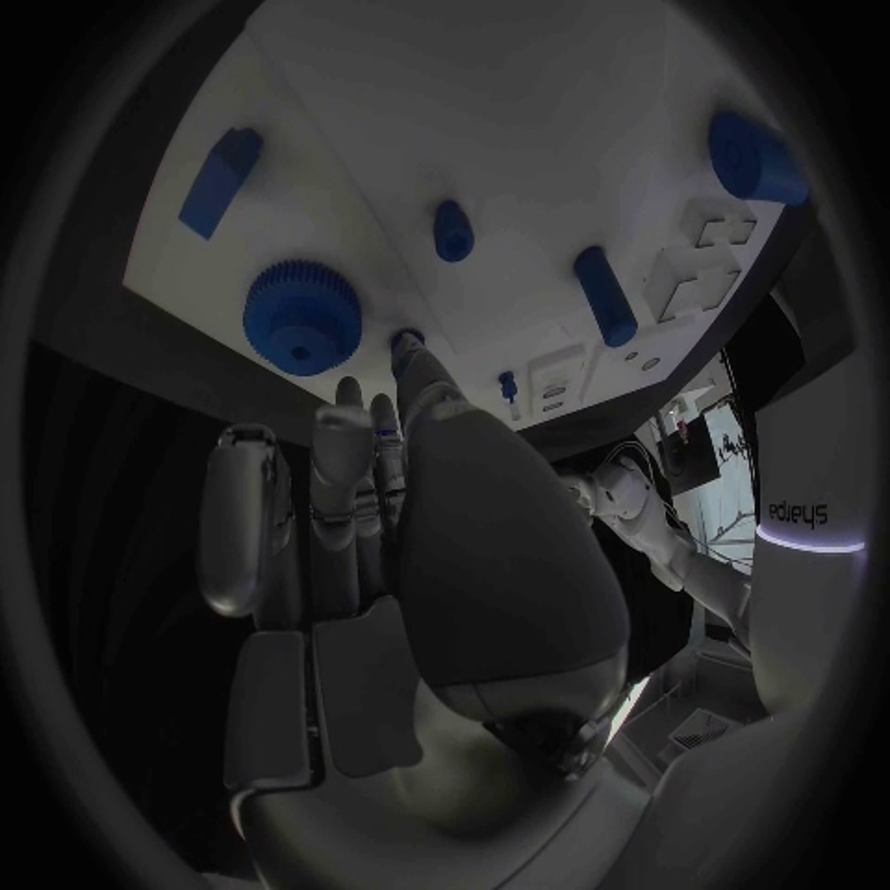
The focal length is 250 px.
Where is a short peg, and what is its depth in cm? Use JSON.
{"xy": [453, 230], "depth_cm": 6.8}
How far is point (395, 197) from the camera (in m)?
0.065
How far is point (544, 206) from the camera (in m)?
0.073
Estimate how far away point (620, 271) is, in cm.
10.2
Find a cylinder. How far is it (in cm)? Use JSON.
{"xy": [605, 295], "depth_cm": 8.5}
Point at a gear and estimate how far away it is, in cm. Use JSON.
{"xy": [303, 316], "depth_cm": 9.4}
